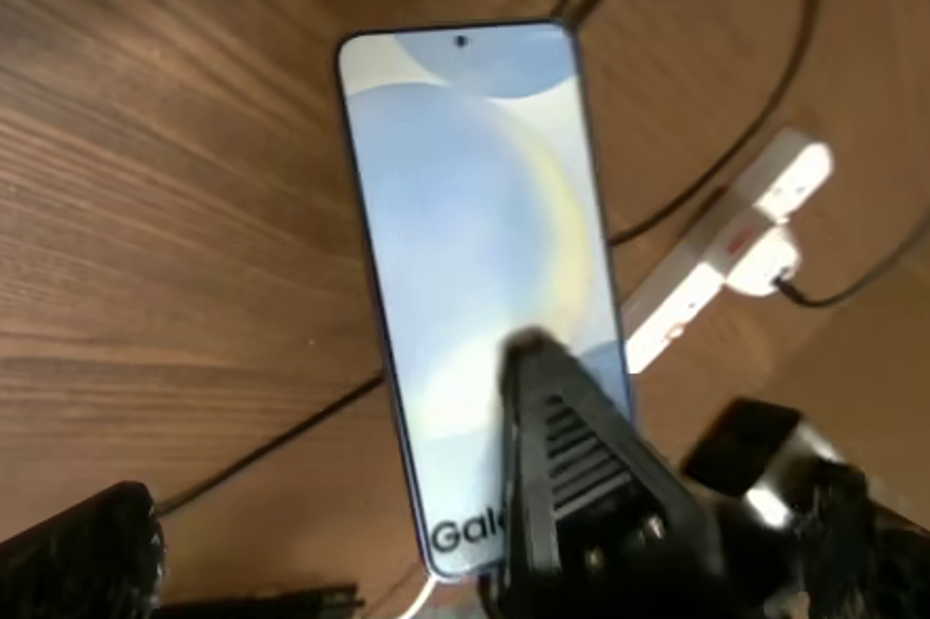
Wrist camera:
(1) The gripper tips — how far from the phone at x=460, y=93?
A. 13.1 centimetres
B. 5.8 centimetres
C. 8.7 centimetres
Solution: A. 13.1 centimetres
(2) How far off is the power strip from the hand's fingertips?
A. 61.7 centimetres
B. 37.4 centimetres
Solution: B. 37.4 centimetres
